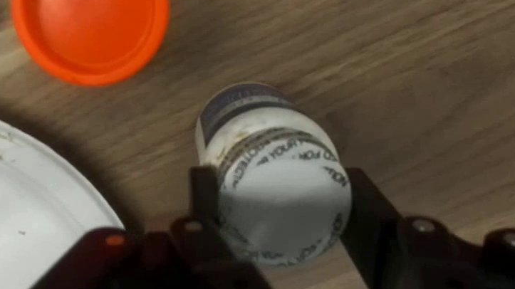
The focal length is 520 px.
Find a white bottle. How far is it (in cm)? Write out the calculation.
Pixel: (267, 148)
Edge pixels: (219, 187), (337, 153)
Size in pixels = √((337 − 219)² + (187 − 153)²) = 123 px
Physical size ≈ 3.6 cm
Distance = focal length × physical size ÷ size in pixels = 520 × 3.6 ÷ 123 = 15.2 cm
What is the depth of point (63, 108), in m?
0.23
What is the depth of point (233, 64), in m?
0.23
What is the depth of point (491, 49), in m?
0.22
